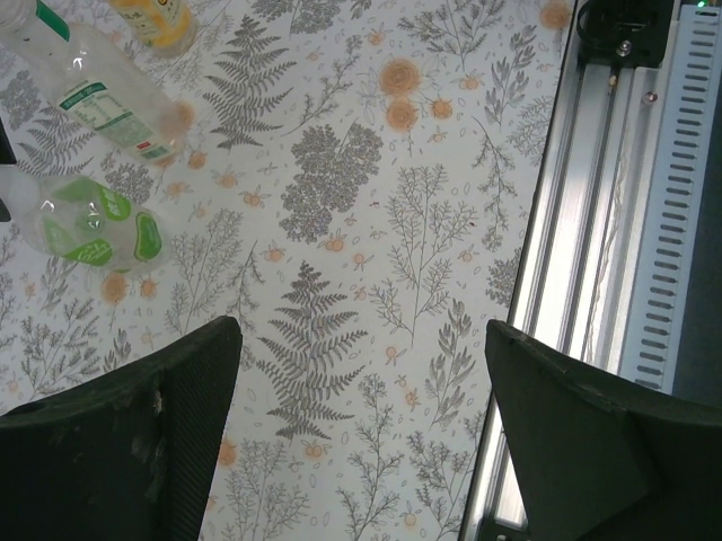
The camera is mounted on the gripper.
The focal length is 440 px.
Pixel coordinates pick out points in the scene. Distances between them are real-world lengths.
### Based on this photo, what's the distance between the spot at (502, 511) and the spot at (293, 477)?
0.174 meters

### How far is the spot at (138, 55) away from the spot at (508, 275)?
0.464 meters

### Camera distance of the spot at (700, 21)?
0.401 meters

### Of the two, the spot at (138, 55) and the spot at (530, 163), which is closest to the camera?
the spot at (530, 163)

### Give the depth of the spot at (293, 477) relative to the camera.
0.379 meters

### What's the distance from my viewpoint to the spot at (502, 511)?
0.350 meters

